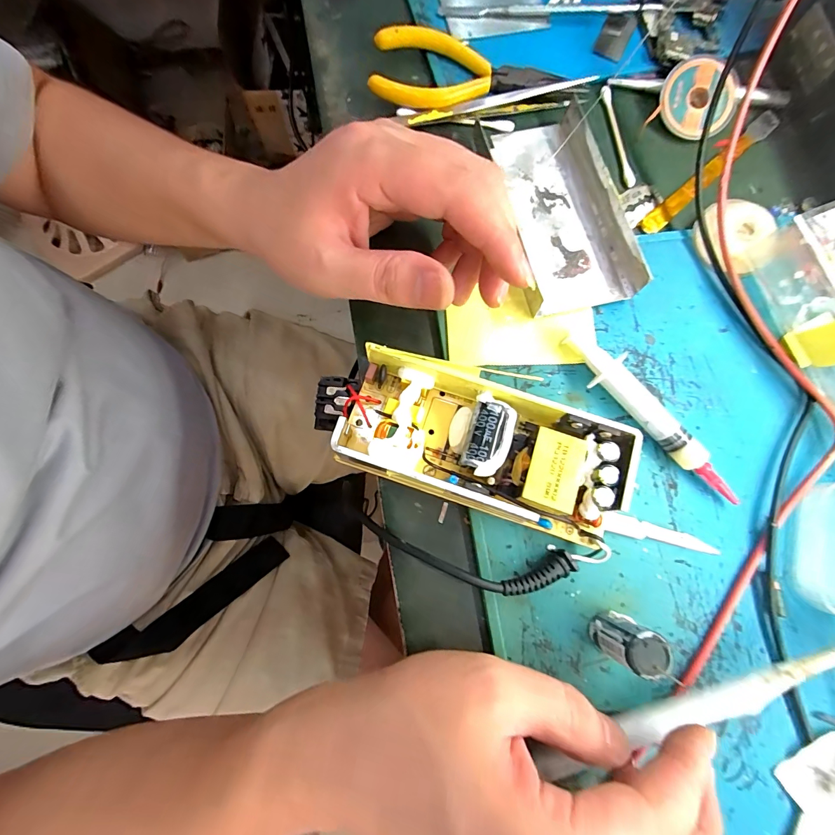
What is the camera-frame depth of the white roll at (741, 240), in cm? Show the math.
Edge pixels: (691, 236), (775, 236)
True span across the view ≈ 4.7 cm
Apparent span = 775 − 691 = 84 px
Focal length ≈ 380 px
Distance from the camera = focal length × true span / apparent span = 380 × 4.7 / 84 = 21.3 cm
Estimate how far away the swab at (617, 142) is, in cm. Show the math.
Edge pixels: (603, 85), (631, 188)
True span across the view ≈ 6.6 cm
Apparent span = √((631 − 603)² + (188 − 85)²) = 107 px
Distance from the camera = focal length × true span / apparent span = 380 × 6.6 / 107 = 23.4 cm
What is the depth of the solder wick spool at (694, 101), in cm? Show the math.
Edge pixels: (715, 58), (681, 139)
True span across the view ≈ 5.3 cm
Apparent span = √((715 − 681)² + (139 − 58)²) = 88 px
Distance from the camera = focal length × true span / apparent span = 380 × 5.3 / 88 = 22.9 cm
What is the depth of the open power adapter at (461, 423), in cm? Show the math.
Edge pixels: (341, 404), (629, 507)
True span across the view ≈ 14.7 cm
Apparent span = √((629 − 341)² + (507 − 404)²) = 306 px
Distance from the camera = focal length × true span / apparent span = 380 × 14.7 / 306 = 18.3 cm
